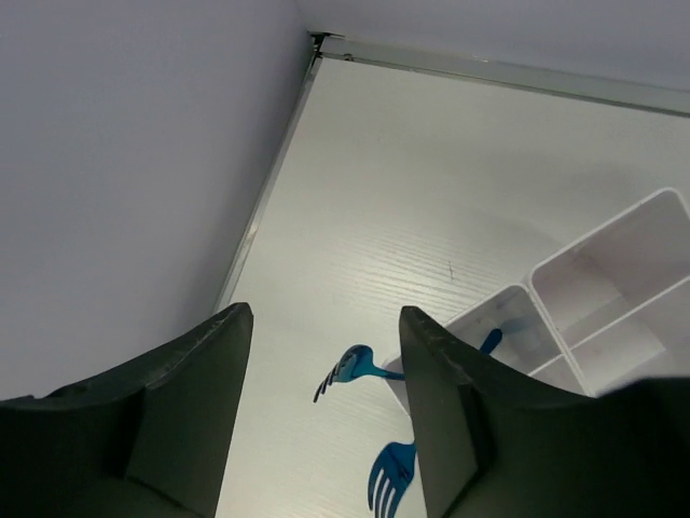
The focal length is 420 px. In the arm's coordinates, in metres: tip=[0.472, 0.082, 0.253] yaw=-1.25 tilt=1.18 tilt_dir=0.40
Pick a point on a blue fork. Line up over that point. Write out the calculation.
Blue fork: pixel (356, 364)
Spot straight below the gripper: (382, 360)
Error right in the image ≈ -0.001 m
Error up in the image ≈ -0.013 m
Image right, in the arm's axes = (cos(yaw), sin(yaw)) = (cos(-1.25), sin(-1.25)) = (0.315, -0.949)
Image up, in the arm's axes = (-sin(yaw), cos(yaw)) = (0.949, 0.315)
Move = error right × image right + error up × image up = -0.001 × (0.315, -0.949) + (-0.013) × (0.949, 0.315) = (-0.013, -0.003) m
New position = tip + move = (0.472, 0.082) + (-0.013, -0.003) = (0.459, 0.079) m
Length of the move = √((-0.013)² + (-0.003)²) = 0.013 m
Lined up already (within 0.02 m)? 0.013 < 0.02, so yes
